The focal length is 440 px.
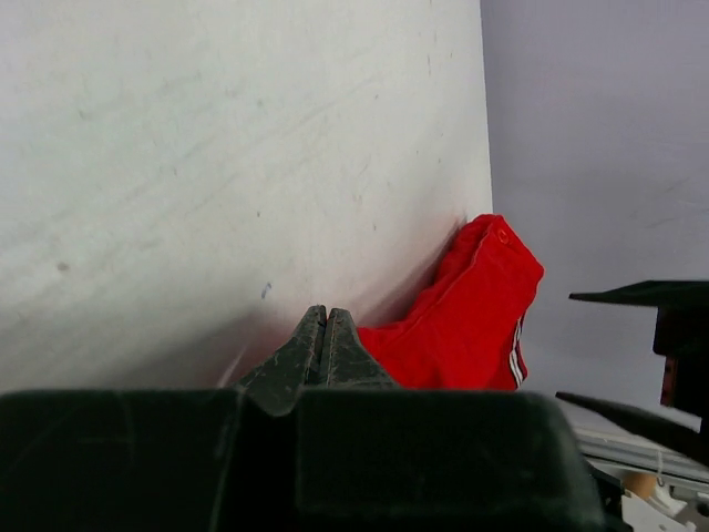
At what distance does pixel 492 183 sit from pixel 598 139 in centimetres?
13.0

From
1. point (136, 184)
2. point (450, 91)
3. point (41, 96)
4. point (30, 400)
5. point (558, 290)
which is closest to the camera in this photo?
point (30, 400)

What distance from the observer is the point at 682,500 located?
714mm

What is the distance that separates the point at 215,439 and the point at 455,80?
1.293 ft

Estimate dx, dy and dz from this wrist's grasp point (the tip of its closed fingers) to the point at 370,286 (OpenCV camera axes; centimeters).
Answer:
(1.9, -0.8, 9.2)

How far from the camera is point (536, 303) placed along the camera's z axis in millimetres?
671

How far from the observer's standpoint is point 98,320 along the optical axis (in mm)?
105

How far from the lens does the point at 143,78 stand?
113 mm

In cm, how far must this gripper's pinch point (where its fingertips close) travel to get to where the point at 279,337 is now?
3.0

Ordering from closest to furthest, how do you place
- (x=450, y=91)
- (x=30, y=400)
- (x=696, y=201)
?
(x=30, y=400)
(x=450, y=91)
(x=696, y=201)

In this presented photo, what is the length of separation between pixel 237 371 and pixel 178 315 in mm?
33

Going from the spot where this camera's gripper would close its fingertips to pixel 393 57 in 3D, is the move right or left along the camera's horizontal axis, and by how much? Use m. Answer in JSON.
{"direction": "right", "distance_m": 0.034}

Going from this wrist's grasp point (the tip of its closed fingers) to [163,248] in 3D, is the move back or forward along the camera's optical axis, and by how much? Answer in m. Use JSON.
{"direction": "back", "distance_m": 0.029}

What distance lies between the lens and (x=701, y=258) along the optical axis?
52.6cm

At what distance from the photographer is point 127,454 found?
32 millimetres

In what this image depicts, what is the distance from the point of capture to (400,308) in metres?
0.284

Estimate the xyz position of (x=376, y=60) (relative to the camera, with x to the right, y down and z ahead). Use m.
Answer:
(0.016, -0.114, 0.236)

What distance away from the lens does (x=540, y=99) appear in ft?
1.614

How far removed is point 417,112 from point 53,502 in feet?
0.985

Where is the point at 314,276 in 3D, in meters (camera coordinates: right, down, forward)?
(-0.014, 0.003, 0.192)

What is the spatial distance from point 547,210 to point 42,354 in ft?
1.915

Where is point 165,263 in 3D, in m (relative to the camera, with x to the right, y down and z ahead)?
(-0.051, -0.002, 0.121)

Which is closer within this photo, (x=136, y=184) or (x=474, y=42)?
(x=136, y=184)

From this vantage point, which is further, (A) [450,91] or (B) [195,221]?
(A) [450,91]

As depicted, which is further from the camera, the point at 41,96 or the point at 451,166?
the point at 451,166

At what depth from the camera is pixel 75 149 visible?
98 millimetres
